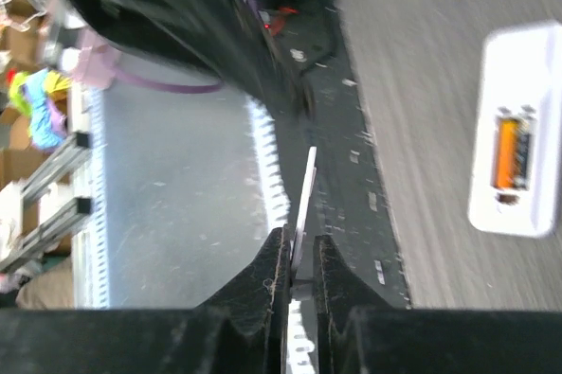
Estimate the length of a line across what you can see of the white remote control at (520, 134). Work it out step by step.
Actual span ≈ 13.1 cm
Edge pixels: (511, 234), (531, 25)
Span in pixels = √((531 − 511)² + (234 − 25)²) = 210 px
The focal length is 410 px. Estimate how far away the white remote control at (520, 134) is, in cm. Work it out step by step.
Depth = focal length × actual span / span in pixels = 410 × 13.1 / 210 = 25.6 cm
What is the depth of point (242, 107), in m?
0.45
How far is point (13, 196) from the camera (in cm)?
82.6
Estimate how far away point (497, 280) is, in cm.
26.8
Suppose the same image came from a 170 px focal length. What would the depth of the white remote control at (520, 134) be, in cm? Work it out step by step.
Depth = focal length × actual span / span in pixels = 170 × 13.1 / 210 = 10.6 cm
